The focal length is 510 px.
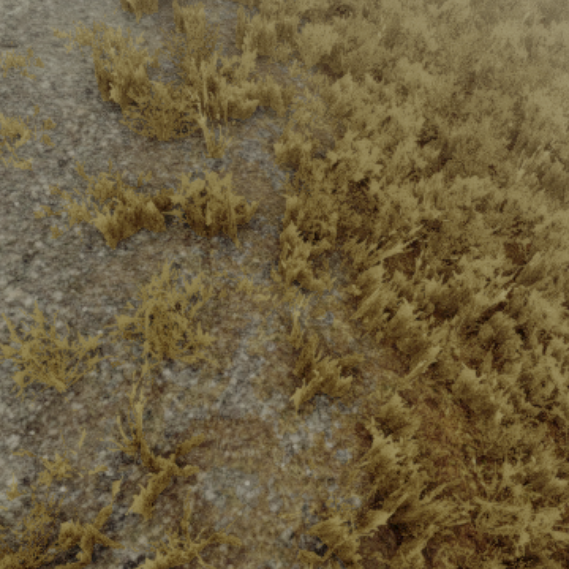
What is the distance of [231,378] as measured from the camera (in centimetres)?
350

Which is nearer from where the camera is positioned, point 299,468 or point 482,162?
point 299,468

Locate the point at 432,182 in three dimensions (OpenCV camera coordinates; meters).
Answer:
(1.40, -0.96, 4.57)

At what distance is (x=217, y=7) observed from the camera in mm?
6290

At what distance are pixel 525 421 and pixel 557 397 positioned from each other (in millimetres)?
573

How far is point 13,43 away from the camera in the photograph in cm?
532

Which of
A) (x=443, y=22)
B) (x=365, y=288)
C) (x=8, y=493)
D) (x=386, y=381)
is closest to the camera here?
(x=8, y=493)

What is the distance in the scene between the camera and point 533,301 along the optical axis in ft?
13.4

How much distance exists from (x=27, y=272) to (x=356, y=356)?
7.76 feet

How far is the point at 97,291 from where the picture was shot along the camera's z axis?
3794 millimetres

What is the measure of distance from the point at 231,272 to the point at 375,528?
2.09m

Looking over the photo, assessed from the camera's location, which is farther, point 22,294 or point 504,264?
point 504,264

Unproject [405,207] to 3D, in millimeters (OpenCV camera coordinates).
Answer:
(1124, -703, 4507)

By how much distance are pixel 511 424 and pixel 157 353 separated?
2.57m

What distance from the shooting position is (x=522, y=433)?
3202 mm

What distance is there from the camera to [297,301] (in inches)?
154

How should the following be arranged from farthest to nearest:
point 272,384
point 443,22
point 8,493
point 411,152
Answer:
point 443,22 > point 411,152 > point 272,384 > point 8,493

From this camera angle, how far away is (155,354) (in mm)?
3314

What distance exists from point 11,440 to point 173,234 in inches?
69.4

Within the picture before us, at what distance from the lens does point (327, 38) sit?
561 cm

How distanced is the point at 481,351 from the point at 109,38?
4.75 metres

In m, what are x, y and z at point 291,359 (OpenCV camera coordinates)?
(0.07, 0.53, 3.64)

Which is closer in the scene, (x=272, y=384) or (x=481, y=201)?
(x=272, y=384)
